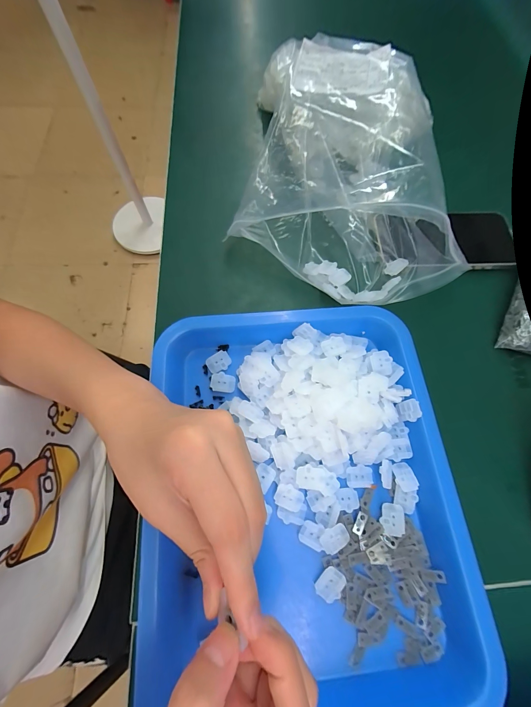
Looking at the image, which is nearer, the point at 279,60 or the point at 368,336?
the point at 368,336

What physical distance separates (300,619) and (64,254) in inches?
53.00

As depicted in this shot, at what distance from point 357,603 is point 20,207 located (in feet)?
5.376

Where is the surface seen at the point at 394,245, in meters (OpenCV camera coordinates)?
(0.141, -0.117, 0.307)

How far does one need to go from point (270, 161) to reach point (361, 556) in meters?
0.378

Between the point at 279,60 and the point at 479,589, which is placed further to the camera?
the point at 279,60

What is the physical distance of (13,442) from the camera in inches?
10.84

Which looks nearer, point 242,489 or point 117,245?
point 242,489

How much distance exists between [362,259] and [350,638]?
32.3 centimetres

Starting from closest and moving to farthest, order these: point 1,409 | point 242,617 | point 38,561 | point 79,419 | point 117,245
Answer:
1. point 242,617
2. point 1,409
3. point 38,561
4. point 79,419
5. point 117,245

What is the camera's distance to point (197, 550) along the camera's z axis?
5.47 inches

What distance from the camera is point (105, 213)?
114.3cm

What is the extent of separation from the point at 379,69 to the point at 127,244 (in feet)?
3.416

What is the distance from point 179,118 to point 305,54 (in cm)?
18.0

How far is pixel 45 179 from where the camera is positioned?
118.8 cm

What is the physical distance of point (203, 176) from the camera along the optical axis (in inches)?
13.50

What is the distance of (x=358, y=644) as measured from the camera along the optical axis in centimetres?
19.3

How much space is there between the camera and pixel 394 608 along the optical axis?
20.1cm

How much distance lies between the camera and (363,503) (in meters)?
0.223

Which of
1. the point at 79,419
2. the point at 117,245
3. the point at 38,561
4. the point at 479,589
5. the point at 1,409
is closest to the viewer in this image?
the point at 479,589

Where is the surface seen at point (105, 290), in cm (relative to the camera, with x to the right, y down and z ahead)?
(-60.8, -23.7, 106.9)

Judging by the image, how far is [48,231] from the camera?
3.747 ft

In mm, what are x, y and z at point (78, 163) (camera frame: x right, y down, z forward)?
(-781, -796, 1178)
